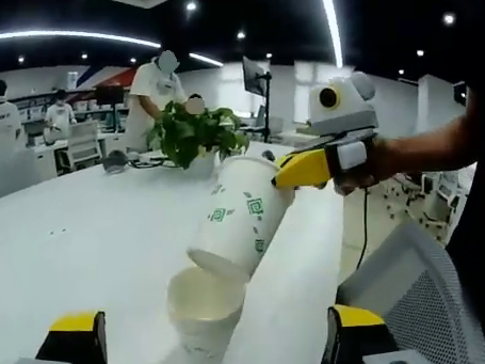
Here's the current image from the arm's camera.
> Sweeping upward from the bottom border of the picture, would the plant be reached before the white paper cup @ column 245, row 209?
no
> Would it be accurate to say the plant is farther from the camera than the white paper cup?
yes
